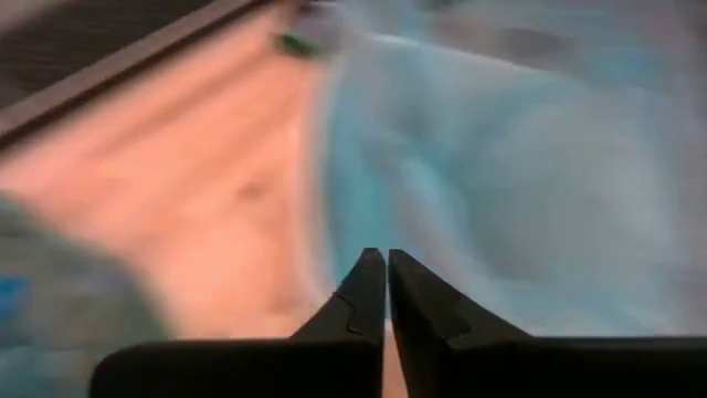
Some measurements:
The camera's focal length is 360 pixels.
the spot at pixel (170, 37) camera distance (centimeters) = 50
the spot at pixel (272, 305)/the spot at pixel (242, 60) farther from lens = spot at pixel (242, 60)
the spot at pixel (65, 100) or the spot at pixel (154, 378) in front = spot at pixel (154, 378)
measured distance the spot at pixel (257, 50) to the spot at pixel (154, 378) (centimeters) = 59
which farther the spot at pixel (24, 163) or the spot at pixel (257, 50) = spot at pixel (257, 50)
